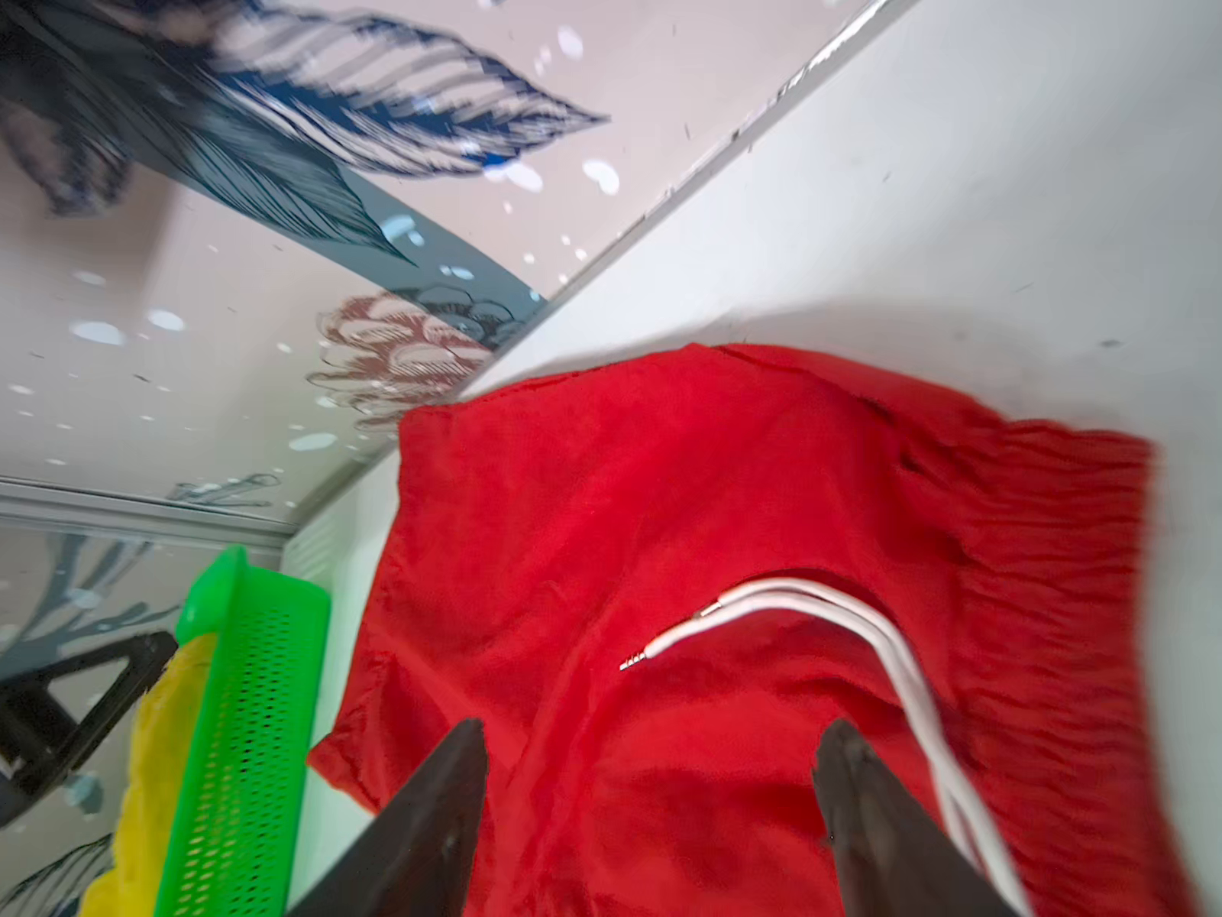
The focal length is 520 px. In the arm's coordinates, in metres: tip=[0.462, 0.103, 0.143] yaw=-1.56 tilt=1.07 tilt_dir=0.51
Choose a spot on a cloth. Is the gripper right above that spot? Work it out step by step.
Cloth: at (602, 494)
Where the gripper would land: (872, 717)
Offset right in the image ≈ -0.139 m
Offset up in the image ≈ 0.108 m
Image right, in the arm's axes = (cos(yaw), sin(yaw)) = (cos(-1.56), sin(-1.56)) = (0.011, -1.000)
Image up, in the arm's axes = (-sin(yaw), cos(yaw)) = (1.000, 0.011)
Move = offset right × image right + offset up × image up = -0.139 × (0.011, -1.000) + 0.108 × (1.000, 0.011) = (0.106, 0.140) m
Goal = tip + move = (0.462, 0.103) + (0.106, 0.140) = (0.568, 0.243) m
Length of the move = √(0.106² + 0.140²) = 0.176 m
Lined up (within 0.02 m)? 0.176 ≥ 0.02, so no
